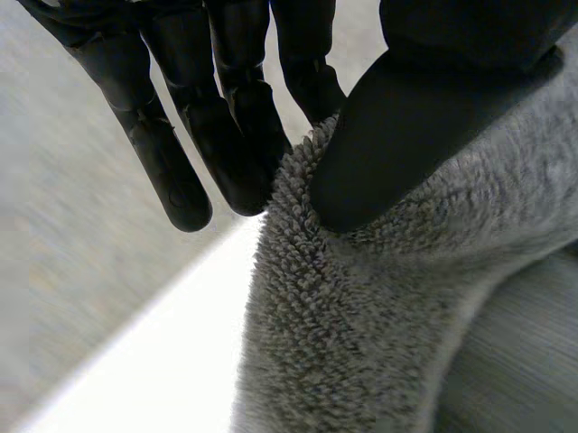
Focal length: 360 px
Let me check the distance from the surface at (88, 298) to the surface at (40, 407).
1: 2.1 inches 2: 3.9 inches 3: 13.4 inches 4: 7.2 inches
4
Tell me the distance from the viewpoint to the surface at (150, 208).
1: 24.5 inches 2: 41.0 inches
1
Can you tell how far the surface at (42, 112) is from the camera?
1: 11.4 inches 2: 21.2 inches 3: 73.3 inches 4: 39.4 inches
2
How far is the surface at (70, 310) from me, looking through this camera?
1: 45.3 inches 2: 90.0 inches 3: 22.8 inches
3
Estimate how far from the lens the surface at (47, 340) is.
1: 43.5 inches 2: 22.3 inches
2
Report the point-to-point distance between the surface at (70, 310) and the surface at (42, 112).
1: 6.7 inches 2: 1.9 inches 3: 3.6 inches 4: 12.5 inches
4
Tell me the distance from the camera to the surface at (88, 298).
1: 38.2 inches 2: 23.2 inches
2
Estimate the camera's range to the surface at (40, 407).
1: 22.2 inches 2: 44.7 inches
1
